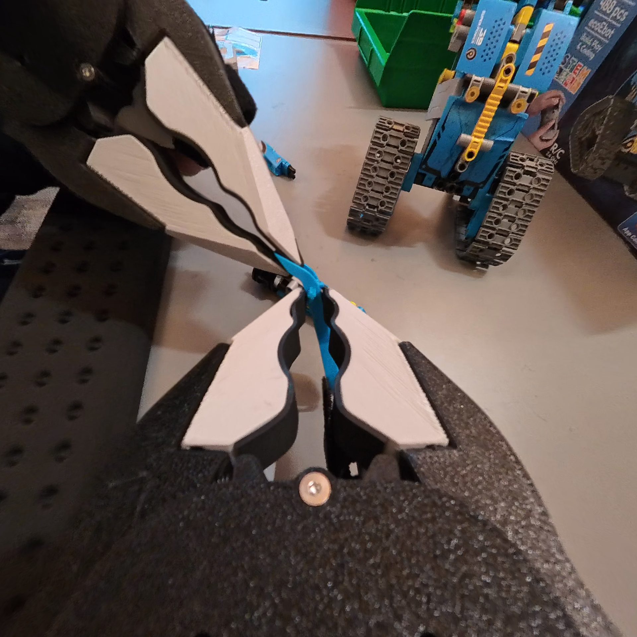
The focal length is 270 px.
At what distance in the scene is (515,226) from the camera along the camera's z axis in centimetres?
23.5

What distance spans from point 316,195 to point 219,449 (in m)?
0.292

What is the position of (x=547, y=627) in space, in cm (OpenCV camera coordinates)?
(3.2, 4.3, 3.7)

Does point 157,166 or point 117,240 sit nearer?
point 157,166

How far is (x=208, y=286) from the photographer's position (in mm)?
230

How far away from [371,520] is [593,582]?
0.231m

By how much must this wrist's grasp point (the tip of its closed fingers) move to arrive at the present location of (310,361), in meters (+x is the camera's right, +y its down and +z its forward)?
(-0.006, 0.049, 0.057)

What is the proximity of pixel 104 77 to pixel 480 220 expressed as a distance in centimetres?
27.7

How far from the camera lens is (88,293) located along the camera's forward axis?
0.194 m

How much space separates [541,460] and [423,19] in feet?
1.551

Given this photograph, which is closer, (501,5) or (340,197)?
(501,5)

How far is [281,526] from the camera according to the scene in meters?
0.047

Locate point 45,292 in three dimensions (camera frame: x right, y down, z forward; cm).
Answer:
(-19.5, -1.9, 19.1)

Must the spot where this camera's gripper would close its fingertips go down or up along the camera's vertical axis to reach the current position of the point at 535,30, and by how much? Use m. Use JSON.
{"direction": "up", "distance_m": 0.173}

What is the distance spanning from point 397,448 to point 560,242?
14.59 inches

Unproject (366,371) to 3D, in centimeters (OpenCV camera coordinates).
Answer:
(1.5, 1.6, 8.3)

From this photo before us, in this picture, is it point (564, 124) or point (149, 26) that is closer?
point (149, 26)

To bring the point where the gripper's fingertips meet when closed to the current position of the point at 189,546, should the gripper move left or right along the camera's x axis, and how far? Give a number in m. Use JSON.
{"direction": "left", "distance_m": 0.021}

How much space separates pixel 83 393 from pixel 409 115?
1.675 feet

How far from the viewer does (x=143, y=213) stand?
0.126 meters

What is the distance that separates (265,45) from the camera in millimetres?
462

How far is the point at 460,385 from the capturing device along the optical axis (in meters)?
0.213

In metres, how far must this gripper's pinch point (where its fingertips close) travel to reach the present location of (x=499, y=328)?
0.189

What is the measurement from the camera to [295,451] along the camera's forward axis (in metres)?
0.179

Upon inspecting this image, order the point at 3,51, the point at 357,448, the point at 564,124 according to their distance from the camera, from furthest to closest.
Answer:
the point at 564,124 > the point at 3,51 > the point at 357,448

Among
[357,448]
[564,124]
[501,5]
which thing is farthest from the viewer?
[564,124]

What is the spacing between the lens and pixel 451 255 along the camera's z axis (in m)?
0.278
